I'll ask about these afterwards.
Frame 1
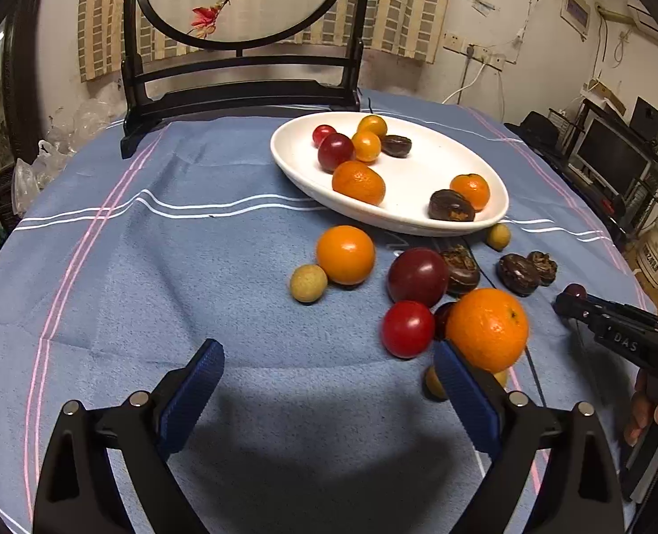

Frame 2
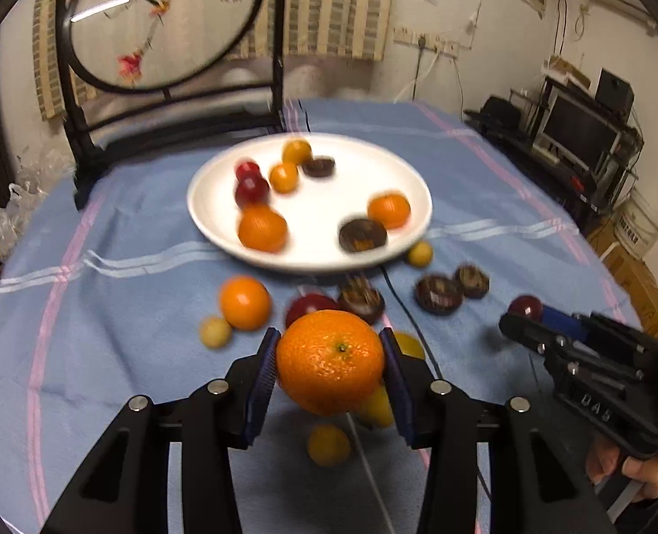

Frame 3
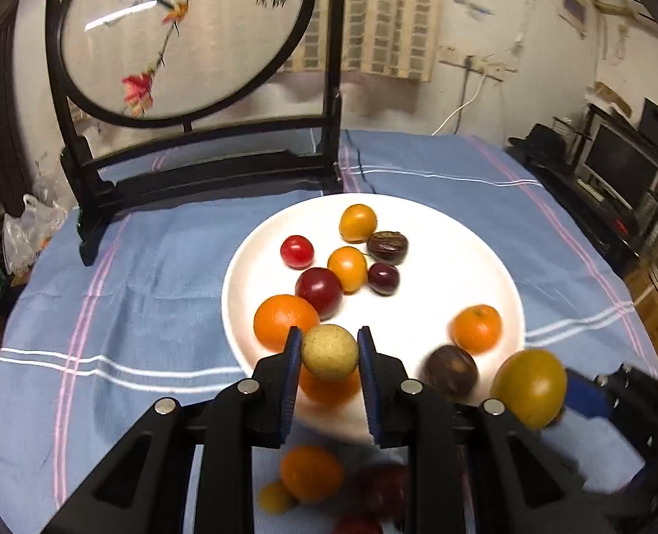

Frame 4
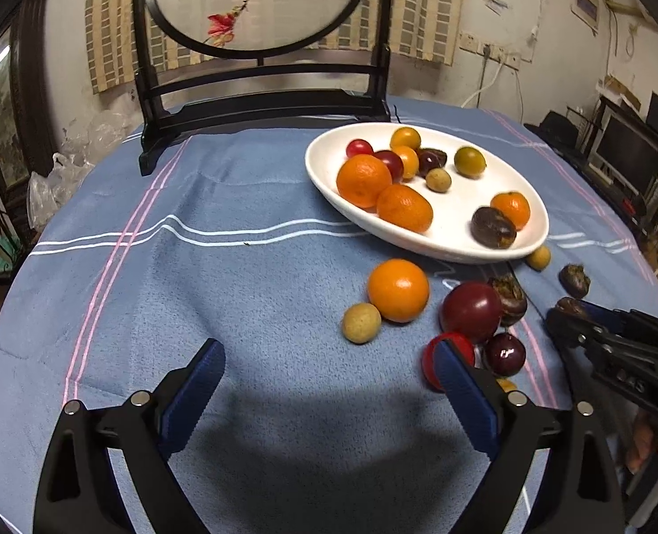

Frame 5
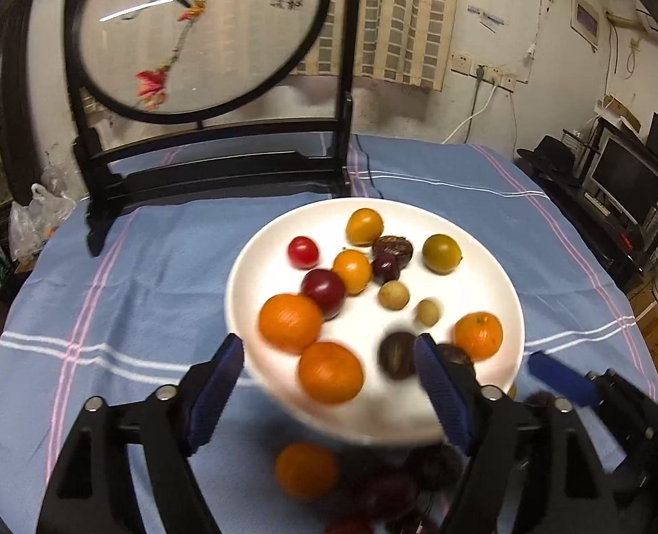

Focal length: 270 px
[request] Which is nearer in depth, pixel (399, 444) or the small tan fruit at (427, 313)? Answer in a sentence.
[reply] That's pixel (399, 444).
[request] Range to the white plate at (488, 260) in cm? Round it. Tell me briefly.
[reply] 25 centimetres or so.
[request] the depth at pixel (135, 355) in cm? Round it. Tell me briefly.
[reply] Roughly 18 centimetres.
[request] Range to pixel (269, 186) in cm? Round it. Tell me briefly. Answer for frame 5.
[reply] Around 37 centimetres.
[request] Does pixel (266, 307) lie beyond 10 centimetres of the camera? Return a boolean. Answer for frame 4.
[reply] True
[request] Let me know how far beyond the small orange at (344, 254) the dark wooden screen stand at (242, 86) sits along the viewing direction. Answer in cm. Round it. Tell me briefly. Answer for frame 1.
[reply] Around 17 centimetres, I think.
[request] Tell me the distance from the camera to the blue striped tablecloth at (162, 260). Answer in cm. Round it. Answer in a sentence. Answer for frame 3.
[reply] It's about 26 centimetres away.
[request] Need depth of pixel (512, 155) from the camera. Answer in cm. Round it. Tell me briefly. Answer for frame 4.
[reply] Estimated at 39 centimetres.
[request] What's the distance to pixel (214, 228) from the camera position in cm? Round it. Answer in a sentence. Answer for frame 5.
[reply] Its depth is about 30 centimetres.
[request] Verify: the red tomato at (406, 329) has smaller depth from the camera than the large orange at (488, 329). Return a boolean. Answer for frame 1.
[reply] False
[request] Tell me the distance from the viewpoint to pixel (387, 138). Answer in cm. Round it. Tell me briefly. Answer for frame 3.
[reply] Around 50 centimetres.
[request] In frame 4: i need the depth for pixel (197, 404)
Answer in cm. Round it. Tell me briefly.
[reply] Estimated at 8 centimetres.
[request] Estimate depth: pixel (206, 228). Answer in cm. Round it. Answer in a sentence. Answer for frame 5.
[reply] Pixel (206, 228) sits about 30 centimetres away.
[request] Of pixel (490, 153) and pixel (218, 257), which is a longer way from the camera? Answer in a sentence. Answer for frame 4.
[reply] Pixel (490, 153), it's more distant.
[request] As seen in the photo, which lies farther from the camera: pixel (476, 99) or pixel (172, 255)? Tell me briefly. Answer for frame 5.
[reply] Looks like pixel (476, 99).
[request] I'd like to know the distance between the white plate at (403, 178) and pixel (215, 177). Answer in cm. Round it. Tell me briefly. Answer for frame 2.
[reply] About 22 centimetres.
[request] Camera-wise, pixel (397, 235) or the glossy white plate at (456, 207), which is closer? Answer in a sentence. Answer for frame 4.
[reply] Pixel (397, 235) is in front.
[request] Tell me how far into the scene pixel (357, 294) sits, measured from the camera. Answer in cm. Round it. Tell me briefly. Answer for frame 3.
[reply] Approximately 24 centimetres.
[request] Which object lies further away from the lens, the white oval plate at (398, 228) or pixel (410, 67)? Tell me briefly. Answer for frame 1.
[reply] Pixel (410, 67), I'd say.
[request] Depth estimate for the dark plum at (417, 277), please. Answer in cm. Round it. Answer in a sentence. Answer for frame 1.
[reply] I'd estimate 15 centimetres.
